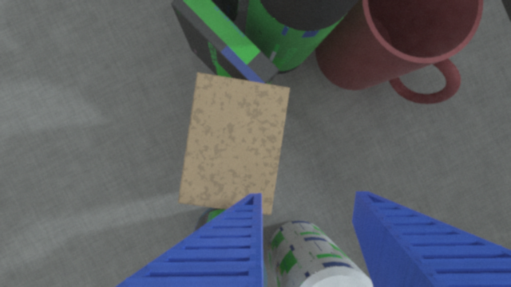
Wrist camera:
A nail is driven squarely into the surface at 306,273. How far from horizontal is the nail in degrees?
1
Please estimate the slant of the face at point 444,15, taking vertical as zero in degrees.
0
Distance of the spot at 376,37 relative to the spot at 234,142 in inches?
5
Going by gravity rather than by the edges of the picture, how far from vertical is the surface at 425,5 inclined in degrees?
0
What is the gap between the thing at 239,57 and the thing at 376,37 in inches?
3
